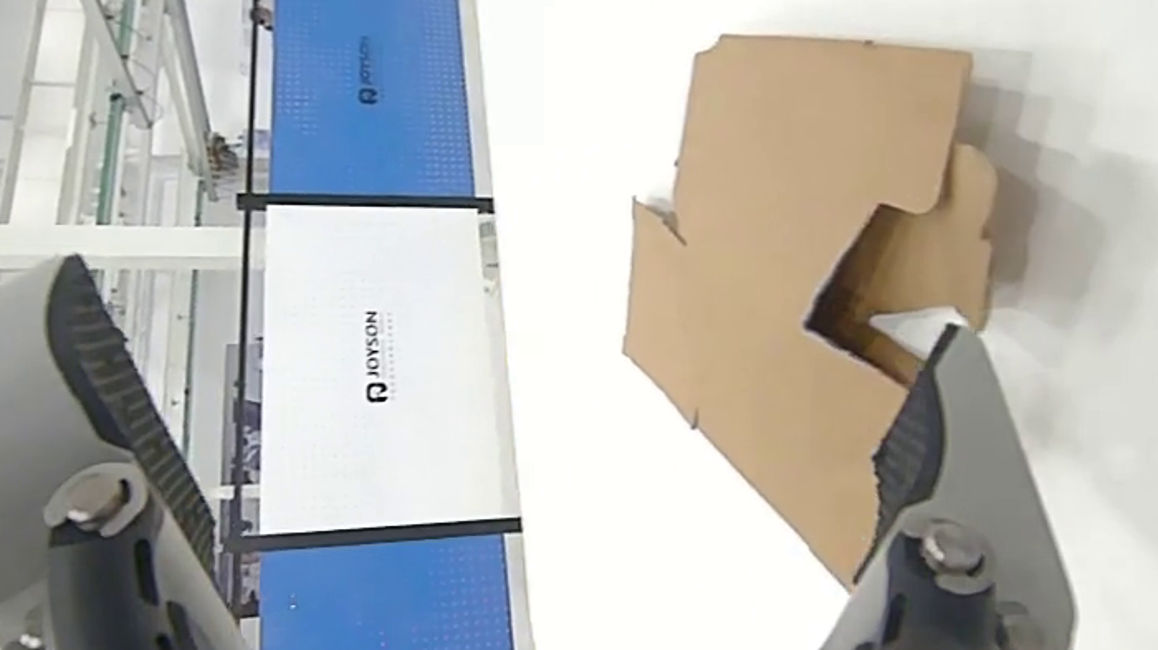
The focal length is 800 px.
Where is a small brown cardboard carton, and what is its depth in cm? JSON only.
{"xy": [834, 202], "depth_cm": 21.3}
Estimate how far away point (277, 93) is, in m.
3.567
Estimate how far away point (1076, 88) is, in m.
0.164
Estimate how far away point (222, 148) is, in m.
6.413
